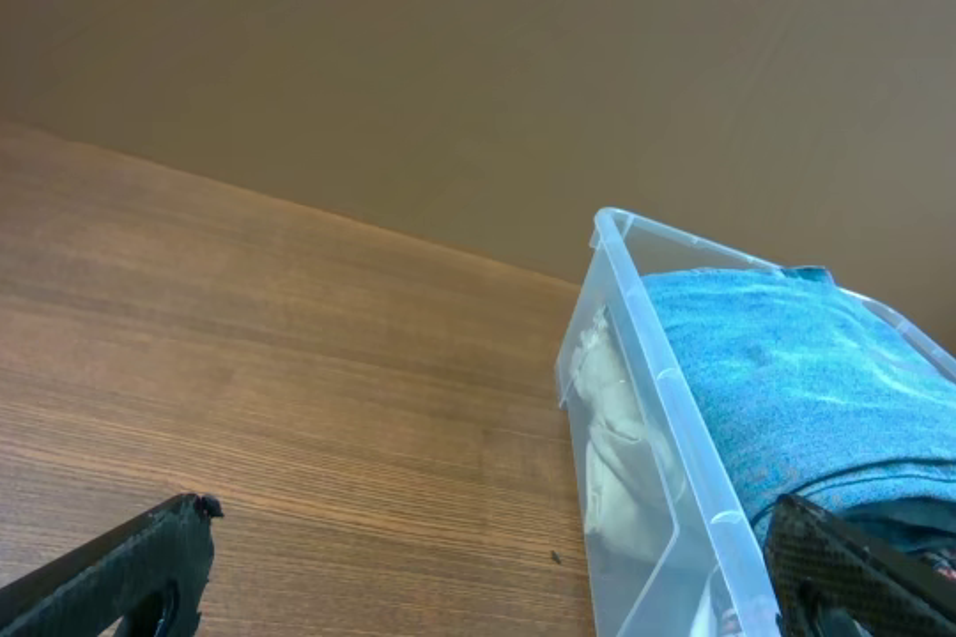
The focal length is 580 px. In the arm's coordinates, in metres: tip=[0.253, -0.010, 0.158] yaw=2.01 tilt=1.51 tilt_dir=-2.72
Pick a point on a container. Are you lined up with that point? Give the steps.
Container: at (675, 558)
Where the gripper would land if it went straight down: below the image
Error right in the image: about 0.099 m
Error up in the image: about 0.075 m
Image right, in the arm's axes = (cos(yaw), sin(yaw)) = (cos(2.01), sin(2.01)) = (-0.425, 0.905)
Image up, in the arm's axes = (-sin(yaw), cos(yaw)) = (-0.905, -0.425)
Move = error right * image right + error up * image up = 0.099 * (-0.425, 0.905) + 0.075 * (-0.905, -0.425) = (-0.110, 0.058) m
New position = tip + move = (0.253, -0.010) + (-0.110, 0.058) = (0.143, 0.048) m
Length of the move = sqrt((-0.110)^2 + 0.058^2) = 0.124 m
Lined up (within 0.02 m)? 0.124 >= 0.02, so no
